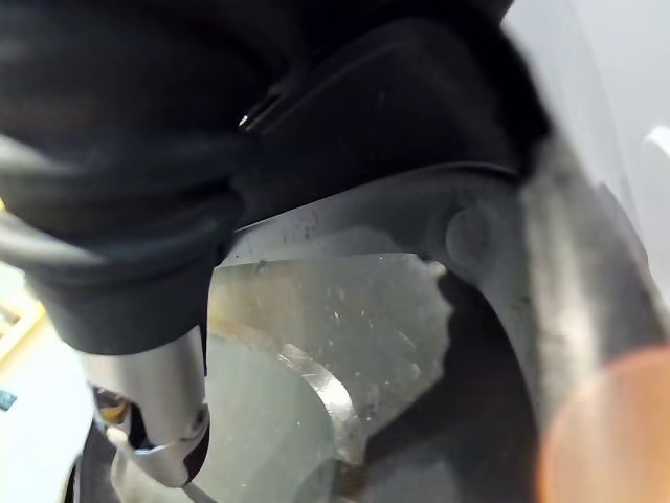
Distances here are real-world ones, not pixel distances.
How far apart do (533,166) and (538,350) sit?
0.199 feet

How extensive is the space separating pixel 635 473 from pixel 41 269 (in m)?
0.148

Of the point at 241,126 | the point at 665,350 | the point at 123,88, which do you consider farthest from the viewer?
the point at 665,350

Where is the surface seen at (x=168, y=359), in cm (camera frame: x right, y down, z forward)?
(-3.6, 2.2, 8.0)

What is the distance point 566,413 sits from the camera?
3.73 inches

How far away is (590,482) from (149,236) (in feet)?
0.441

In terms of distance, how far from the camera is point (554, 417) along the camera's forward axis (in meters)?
0.097

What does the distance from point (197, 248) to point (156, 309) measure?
1.7 cm

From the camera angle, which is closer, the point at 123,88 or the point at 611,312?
the point at 123,88

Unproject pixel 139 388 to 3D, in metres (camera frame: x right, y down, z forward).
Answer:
(-0.043, 0.029, 0.080)

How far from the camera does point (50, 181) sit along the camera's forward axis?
5.1 cm

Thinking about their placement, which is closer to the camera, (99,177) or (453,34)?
(99,177)

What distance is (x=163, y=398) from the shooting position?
84 mm

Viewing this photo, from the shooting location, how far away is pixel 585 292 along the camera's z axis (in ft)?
0.313

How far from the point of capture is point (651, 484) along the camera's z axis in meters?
0.084

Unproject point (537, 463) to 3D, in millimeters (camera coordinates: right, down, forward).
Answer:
(82, 74, 124)

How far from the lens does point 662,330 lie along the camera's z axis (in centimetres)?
9.1

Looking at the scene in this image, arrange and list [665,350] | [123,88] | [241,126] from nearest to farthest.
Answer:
[123,88]
[241,126]
[665,350]

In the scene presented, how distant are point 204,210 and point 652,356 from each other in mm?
130

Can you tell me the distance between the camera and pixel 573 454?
0.325 feet

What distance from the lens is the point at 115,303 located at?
0.067 meters

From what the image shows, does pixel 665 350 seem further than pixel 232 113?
Yes

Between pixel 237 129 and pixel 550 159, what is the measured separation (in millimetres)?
104
